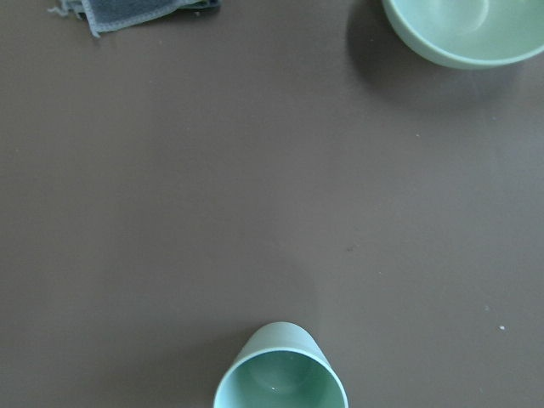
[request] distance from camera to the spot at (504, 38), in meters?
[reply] ~0.272 m
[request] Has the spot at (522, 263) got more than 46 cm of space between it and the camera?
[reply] no
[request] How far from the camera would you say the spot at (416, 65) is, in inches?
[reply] ~11.9 in
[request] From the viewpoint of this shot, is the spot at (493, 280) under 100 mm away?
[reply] no
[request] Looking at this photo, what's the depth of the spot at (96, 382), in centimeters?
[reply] ~31.1 cm
